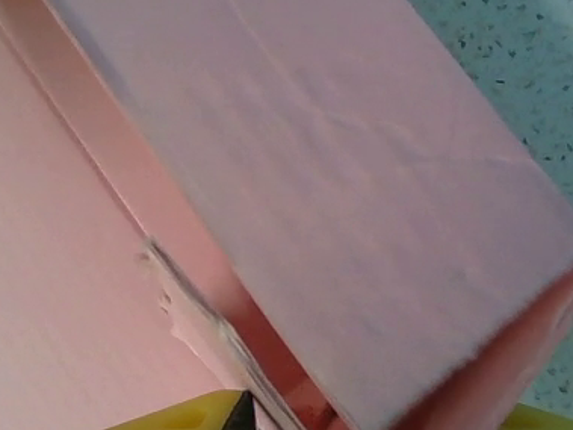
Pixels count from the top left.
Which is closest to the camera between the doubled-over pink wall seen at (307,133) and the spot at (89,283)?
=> The doubled-over pink wall seen at (307,133) sits closer.
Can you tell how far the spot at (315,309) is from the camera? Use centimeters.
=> 6.5 centimeters.
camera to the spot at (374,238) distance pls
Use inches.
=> That's 2.7 inches.
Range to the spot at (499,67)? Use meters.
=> Roughly 0.177 meters.
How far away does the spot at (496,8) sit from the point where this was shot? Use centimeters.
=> About 18.0 centimeters.
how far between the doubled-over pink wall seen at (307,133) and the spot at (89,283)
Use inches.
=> Straight line: 4.7 inches.
